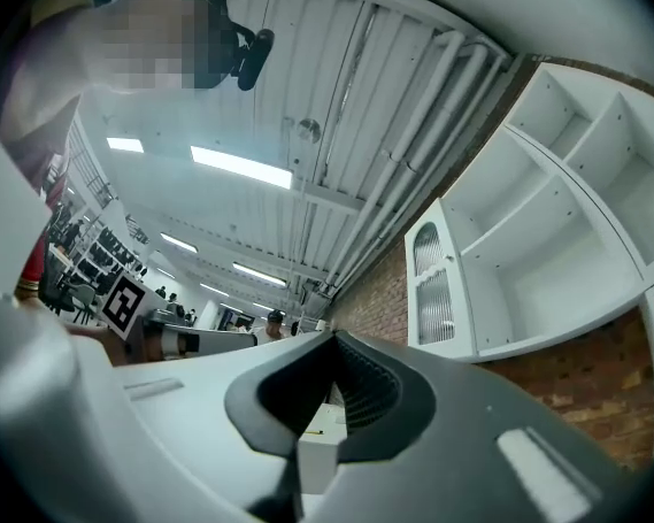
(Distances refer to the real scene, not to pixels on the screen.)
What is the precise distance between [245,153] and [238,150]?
0.10 meters

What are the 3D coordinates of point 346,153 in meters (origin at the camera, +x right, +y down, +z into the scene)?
(0.180, -1.052, 1.500)

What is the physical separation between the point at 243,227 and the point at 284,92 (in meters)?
2.24

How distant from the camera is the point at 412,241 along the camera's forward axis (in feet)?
2.68

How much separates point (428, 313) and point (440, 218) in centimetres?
38.4

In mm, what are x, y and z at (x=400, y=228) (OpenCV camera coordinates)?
(769, -345, 1694)

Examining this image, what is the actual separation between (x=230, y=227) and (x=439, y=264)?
10.785ft

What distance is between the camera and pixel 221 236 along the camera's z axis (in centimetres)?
328.5

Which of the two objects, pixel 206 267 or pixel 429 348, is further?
pixel 206 267

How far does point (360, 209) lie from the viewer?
1820 mm

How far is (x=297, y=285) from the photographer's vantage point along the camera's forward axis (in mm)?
4221

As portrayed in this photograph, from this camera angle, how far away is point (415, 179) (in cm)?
118.6

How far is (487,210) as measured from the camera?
59.8 cm

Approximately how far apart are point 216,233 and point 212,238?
171mm

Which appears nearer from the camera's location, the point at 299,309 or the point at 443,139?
the point at 443,139

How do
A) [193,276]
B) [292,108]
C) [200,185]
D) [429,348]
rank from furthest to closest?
[193,276] > [200,185] > [292,108] > [429,348]

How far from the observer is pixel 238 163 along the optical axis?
55.88 inches

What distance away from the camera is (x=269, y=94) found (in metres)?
1.13

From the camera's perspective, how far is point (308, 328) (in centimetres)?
301.6

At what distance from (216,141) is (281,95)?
3.238 feet

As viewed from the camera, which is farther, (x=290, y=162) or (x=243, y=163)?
(x=290, y=162)

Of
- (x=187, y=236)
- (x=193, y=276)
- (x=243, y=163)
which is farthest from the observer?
(x=193, y=276)

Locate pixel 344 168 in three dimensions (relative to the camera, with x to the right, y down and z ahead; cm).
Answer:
(17.0, -96.4, 164.3)
